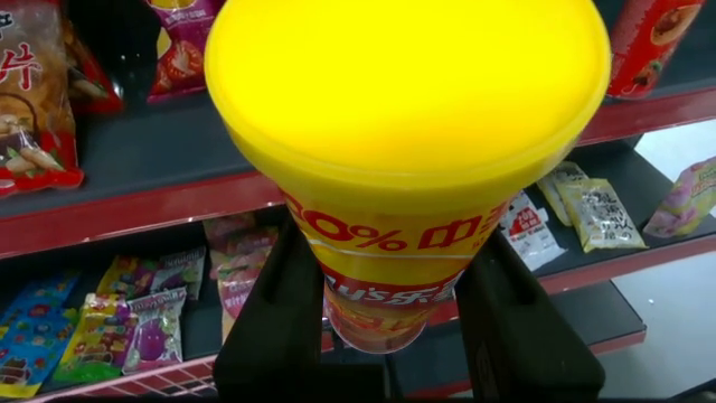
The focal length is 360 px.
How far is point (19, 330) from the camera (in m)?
0.701
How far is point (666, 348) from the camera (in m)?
1.199
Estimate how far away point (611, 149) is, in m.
0.948
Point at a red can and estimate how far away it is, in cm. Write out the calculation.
Position in the image: (655, 21)
Edges: (616, 23), (670, 55)
Apparent span = sqrt((670 - 616)**2 + (55 - 23)**2) = 63 px
Actual span ~ 6.4 cm
Distance = focal length * actual span / apparent span = 360 * 6.4 / 63 = 36.6 cm
